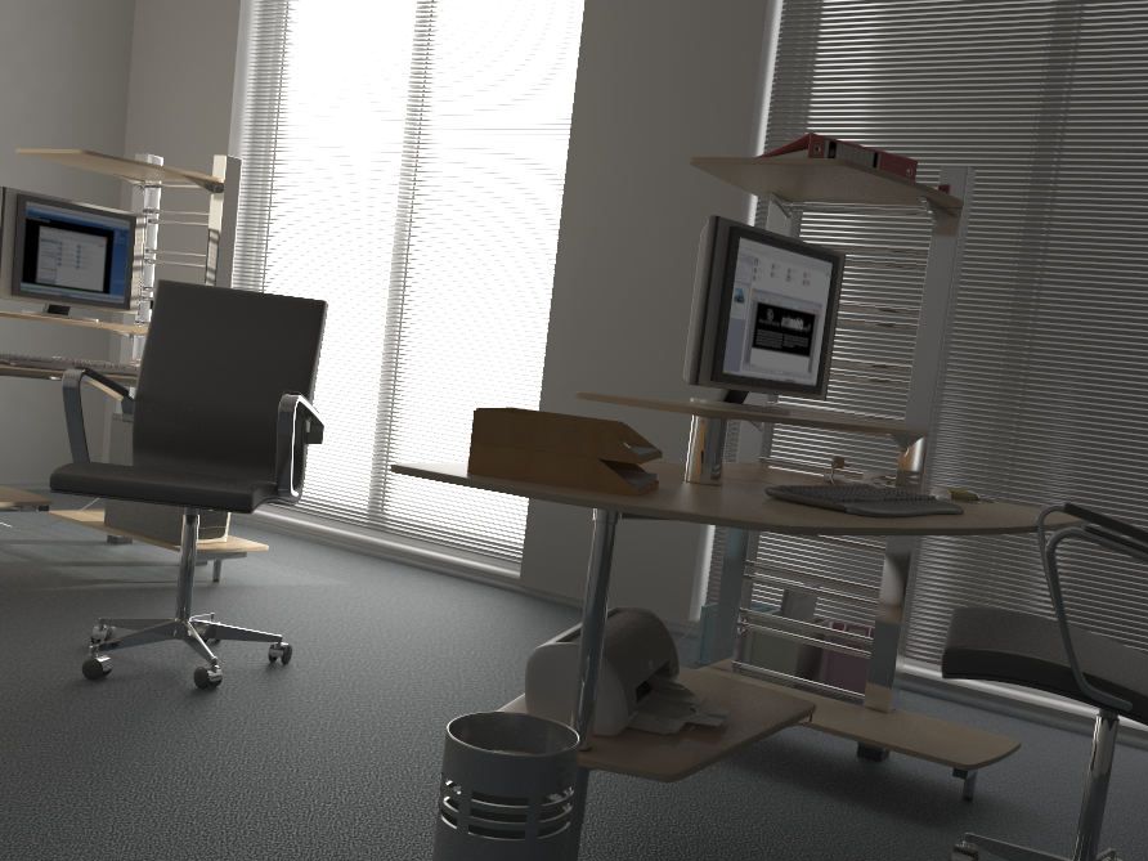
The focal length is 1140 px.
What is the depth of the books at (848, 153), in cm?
284.0
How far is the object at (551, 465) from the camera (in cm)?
210.4
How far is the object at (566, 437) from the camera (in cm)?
209.8
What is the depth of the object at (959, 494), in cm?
282.3
